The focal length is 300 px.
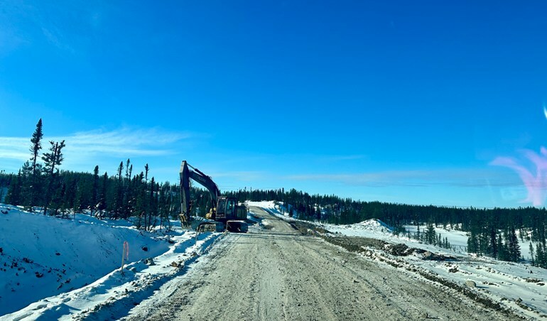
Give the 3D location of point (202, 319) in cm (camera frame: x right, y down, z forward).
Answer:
(-187, 421, 783)

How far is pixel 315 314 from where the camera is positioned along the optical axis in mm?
8594

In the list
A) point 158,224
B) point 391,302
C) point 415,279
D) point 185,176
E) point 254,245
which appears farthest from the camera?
point 158,224

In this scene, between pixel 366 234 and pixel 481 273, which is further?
pixel 366 234

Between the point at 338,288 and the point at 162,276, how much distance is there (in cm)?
742

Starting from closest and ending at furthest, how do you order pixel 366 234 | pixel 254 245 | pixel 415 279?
1. pixel 415 279
2. pixel 254 245
3. pixel 366 234

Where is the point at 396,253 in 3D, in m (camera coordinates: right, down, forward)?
(10.58, 8.01, 25.50)

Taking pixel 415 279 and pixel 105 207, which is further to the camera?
pixel 105 207

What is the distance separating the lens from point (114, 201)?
7538 centimetres

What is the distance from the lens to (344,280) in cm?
1348

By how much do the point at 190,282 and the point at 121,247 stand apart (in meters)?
14.8

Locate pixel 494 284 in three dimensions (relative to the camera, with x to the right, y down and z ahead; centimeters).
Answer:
(995, 557, 1327)

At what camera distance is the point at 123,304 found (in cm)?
877

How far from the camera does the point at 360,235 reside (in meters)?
53.1

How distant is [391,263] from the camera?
1873cm

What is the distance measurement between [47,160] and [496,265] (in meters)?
69.8

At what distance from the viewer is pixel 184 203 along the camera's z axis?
3725 centimetres

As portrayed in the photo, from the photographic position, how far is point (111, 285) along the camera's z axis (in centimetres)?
1096

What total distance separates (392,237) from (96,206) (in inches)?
2891

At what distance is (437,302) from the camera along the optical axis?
10.2 m

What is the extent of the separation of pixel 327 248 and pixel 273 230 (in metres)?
29.6

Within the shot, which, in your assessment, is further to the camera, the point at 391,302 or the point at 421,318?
the point at 391,302

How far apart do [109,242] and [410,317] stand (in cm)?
2253
